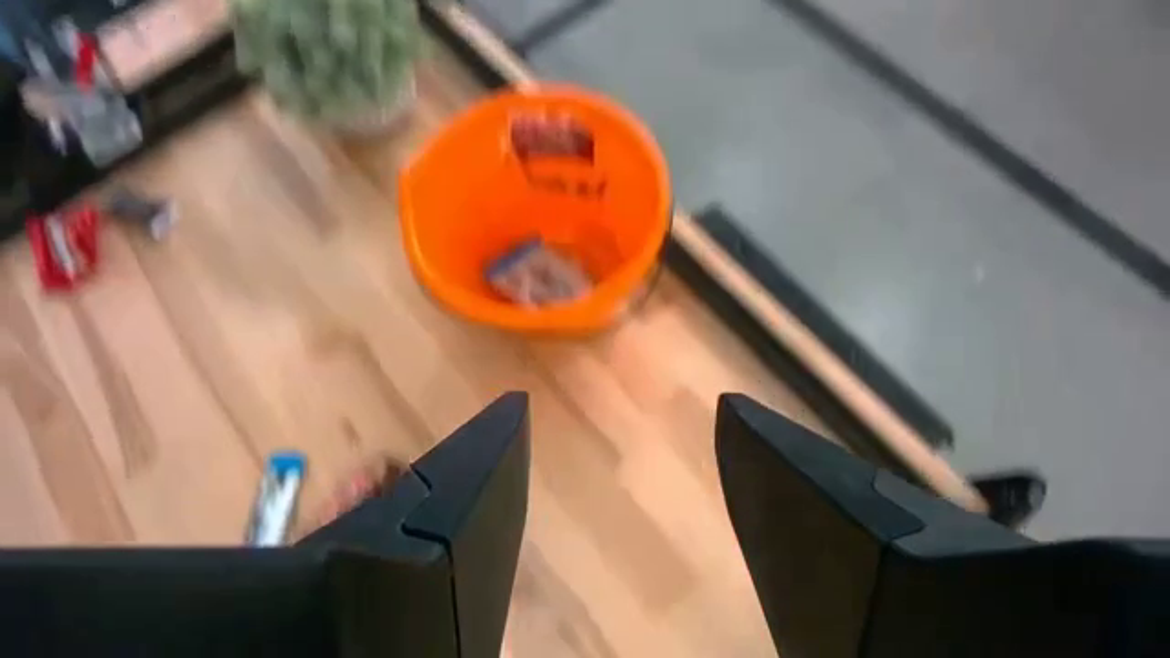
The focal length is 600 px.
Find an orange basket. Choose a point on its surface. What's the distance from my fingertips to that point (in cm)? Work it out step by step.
Where the fingertips would meet: pixel (639, 426), depth ≈ 10.9 cm
Orange basket: pixel (485, 200), depth ≈ 44.8 cm
Ahead = object depth − fingertip depth = 44.8 − 10.9 = 33.9 cm
Right of the fingertips ≈ -8.3 cm
Down from the fingertips ≈ -11.3 cm
Straight-line distance = √(ahead² + right² + down²) = √(33.9² + (-8.3)² + (-11.3)²) = 36.7 cm
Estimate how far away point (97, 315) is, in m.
0.52
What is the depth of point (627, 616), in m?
0.40
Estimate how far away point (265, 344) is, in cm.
49.5
